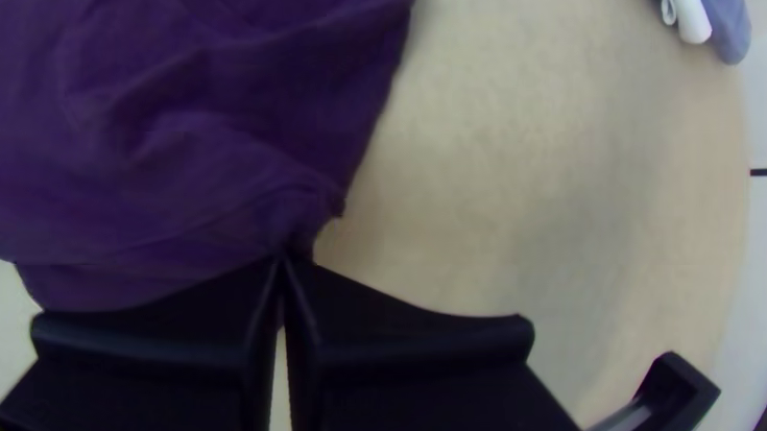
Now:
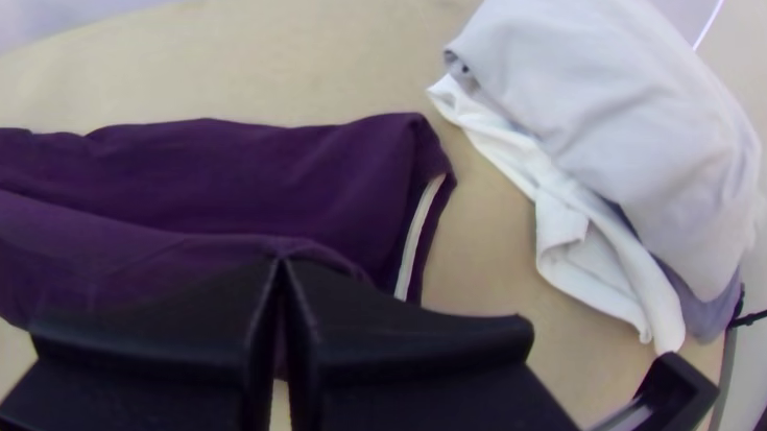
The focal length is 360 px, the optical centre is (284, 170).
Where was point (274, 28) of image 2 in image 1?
out of view
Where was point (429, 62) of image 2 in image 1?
out of view
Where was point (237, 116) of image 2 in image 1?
out of view
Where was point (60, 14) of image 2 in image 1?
out of view
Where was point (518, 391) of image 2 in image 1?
on the gripper
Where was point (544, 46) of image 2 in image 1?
out of view
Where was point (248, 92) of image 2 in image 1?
out of view
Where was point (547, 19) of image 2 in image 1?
out of view
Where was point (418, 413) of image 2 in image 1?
on the gripper
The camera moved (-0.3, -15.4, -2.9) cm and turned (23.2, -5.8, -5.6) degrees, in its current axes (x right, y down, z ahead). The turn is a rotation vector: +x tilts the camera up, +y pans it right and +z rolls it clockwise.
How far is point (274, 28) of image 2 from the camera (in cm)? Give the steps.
Same point in image 1: out of view, so can't triangulate
Estimated depth ≈ 35.8 cm
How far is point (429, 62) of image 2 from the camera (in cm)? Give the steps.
Same point in image 1: out of view, so can't triangulate
Estimated depth ≈ 29.3 cm
